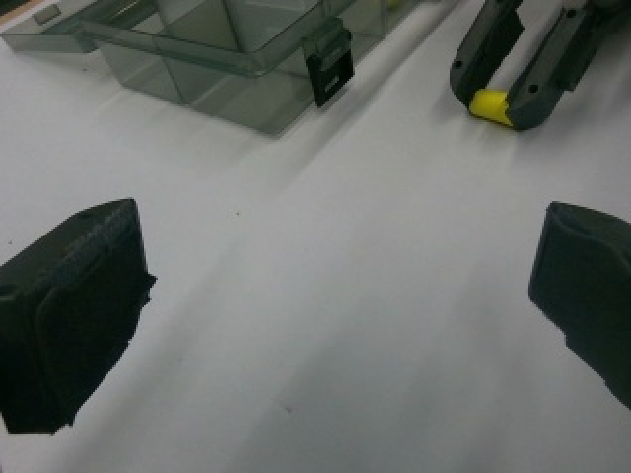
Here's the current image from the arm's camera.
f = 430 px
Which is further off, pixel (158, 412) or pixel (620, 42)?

pixel (620, 42)

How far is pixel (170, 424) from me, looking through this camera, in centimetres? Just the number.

12.1

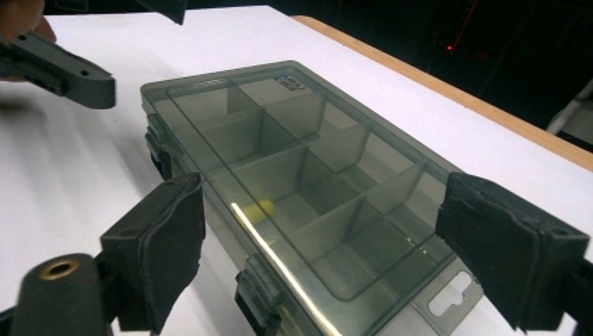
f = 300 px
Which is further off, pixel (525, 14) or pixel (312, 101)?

pixel (525, 14)

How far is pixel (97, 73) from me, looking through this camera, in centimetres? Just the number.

15.5

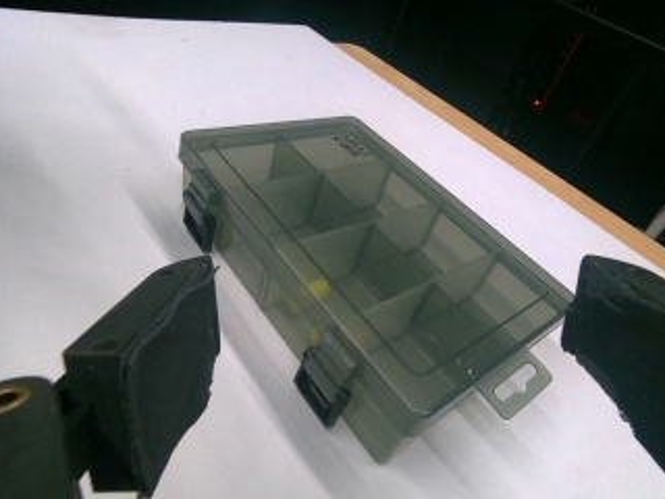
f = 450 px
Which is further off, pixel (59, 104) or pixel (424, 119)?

pixel (424, 119)

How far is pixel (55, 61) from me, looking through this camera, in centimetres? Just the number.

37.1

